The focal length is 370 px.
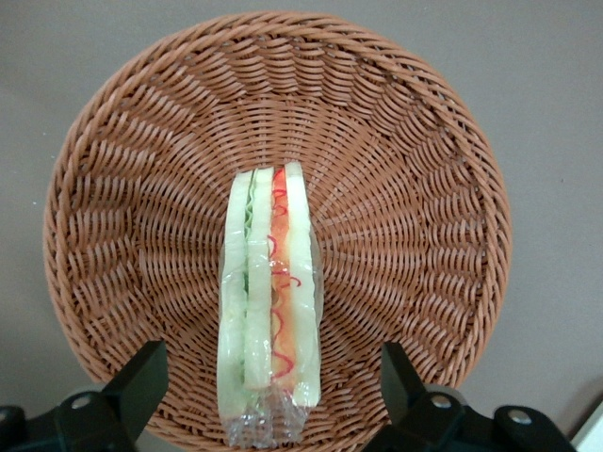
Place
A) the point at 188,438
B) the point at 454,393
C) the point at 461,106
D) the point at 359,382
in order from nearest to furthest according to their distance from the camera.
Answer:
the point at 454,393, the point at 461,106, the point at 188,438, the point at 359,382

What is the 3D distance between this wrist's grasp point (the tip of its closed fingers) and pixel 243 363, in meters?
0.019

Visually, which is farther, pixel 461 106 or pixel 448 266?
pixel 448 266

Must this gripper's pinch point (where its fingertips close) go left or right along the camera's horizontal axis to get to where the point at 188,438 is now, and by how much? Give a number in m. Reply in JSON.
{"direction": "left", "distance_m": 0.065}

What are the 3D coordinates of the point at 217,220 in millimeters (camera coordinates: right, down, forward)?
(-63, -7, 267)

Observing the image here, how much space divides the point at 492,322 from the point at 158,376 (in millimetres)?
197

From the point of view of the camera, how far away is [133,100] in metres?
0.220

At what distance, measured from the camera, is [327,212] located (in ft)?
0.868

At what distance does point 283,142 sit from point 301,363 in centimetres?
15.2

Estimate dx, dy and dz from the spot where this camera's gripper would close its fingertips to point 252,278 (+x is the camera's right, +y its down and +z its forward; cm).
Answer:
(-1.5, -2.8, 2.8)

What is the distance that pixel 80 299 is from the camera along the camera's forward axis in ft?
0.782

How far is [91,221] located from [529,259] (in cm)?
32.3

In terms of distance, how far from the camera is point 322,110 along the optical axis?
25.7cm

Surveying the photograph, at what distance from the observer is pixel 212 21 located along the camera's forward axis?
20.7 cm

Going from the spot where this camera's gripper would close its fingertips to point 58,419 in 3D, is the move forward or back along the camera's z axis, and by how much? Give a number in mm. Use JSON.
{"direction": "back", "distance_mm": 65}

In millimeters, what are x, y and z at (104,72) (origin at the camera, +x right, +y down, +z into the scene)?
(-145, -115, 263)

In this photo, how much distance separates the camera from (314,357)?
174 mm

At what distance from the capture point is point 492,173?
0.713ft

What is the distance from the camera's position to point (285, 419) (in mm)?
165

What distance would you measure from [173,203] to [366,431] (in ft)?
0.681

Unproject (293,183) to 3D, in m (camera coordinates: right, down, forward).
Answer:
(-0.007, -0.030, 0.226)

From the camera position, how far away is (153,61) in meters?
0.212

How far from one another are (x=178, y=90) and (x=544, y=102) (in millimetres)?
261

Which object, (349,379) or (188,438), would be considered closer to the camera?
(188,438)

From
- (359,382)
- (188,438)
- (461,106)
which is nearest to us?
(461,106)

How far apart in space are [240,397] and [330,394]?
12.9cm

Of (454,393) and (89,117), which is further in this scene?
(89,117)
